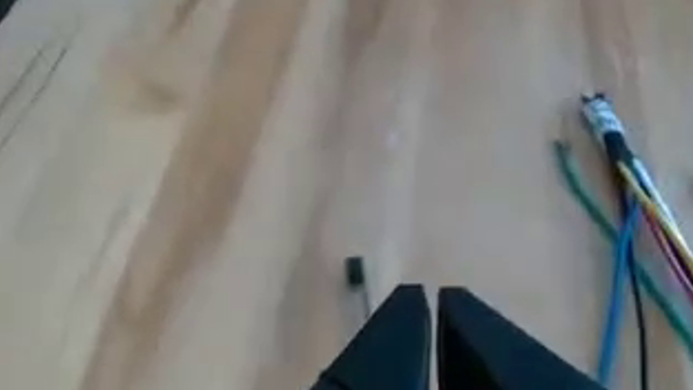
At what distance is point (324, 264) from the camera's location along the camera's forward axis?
0.232 m

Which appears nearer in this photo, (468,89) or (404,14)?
(468,89)

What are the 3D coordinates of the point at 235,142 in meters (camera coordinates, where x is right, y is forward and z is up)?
(-0.041, 0.266, 0.019)

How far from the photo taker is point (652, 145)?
10.46 inches

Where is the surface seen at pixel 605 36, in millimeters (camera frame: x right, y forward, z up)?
(112, 306, 69)

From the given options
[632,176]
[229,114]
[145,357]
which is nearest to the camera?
[145,357]

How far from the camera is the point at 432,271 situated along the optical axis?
0.230 meters

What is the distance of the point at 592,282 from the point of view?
0.747ft

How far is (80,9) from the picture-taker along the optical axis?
316 mm

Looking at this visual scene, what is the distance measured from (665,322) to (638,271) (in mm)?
19

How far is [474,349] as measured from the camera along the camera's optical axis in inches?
3.15

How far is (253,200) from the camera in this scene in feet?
0.817

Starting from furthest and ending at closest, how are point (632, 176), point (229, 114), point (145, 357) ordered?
point (229, 114) → point (632, 176) → point (145, 357)

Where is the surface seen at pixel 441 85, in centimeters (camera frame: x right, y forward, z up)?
(3.8, 28.5, 4.4)

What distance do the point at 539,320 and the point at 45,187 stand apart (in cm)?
17.3

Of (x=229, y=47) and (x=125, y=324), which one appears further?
(x=229, y=47)

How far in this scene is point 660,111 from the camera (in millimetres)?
277

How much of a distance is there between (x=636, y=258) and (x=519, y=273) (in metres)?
0.041

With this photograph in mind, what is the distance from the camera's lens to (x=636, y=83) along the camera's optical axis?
0.940 ft

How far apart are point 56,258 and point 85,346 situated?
36mm

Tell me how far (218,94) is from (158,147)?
3.4 centimetres

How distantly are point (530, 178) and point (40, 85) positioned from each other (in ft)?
0.633

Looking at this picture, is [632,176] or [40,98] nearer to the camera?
[632,176]
